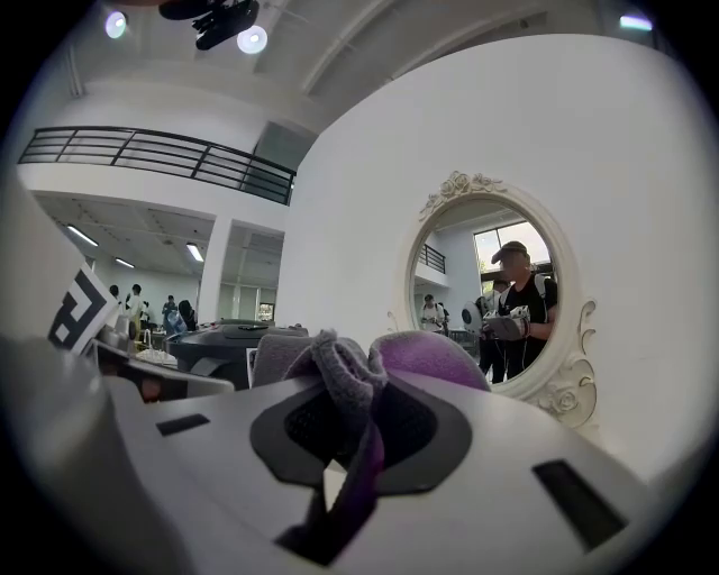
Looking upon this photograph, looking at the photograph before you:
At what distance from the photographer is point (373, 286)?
2.446ft

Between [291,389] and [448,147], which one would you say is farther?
[448,147]

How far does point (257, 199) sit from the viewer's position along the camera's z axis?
2.090 meters

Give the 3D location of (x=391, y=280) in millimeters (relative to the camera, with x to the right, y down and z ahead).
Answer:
(113, -17, 671)

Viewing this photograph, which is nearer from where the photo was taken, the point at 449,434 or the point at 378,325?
the point at 449,434

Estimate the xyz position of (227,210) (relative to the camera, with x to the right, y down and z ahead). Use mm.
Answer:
(-1835, -1002, 1841)

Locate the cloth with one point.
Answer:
(434, 357)

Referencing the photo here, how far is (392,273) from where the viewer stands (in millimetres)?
670

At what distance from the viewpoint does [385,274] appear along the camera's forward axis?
69.7 cm

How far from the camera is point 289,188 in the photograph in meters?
2.548

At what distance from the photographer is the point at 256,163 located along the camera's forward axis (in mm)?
2245

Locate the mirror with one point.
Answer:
[494, 299]

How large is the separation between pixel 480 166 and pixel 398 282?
47.9 centimetres

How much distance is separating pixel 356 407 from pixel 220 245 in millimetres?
2543

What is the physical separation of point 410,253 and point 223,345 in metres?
0.810

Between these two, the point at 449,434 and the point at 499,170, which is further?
the point at 499,170

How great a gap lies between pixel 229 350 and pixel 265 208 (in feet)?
7.493

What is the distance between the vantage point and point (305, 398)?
0.068 metres

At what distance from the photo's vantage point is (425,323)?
0.586 meters
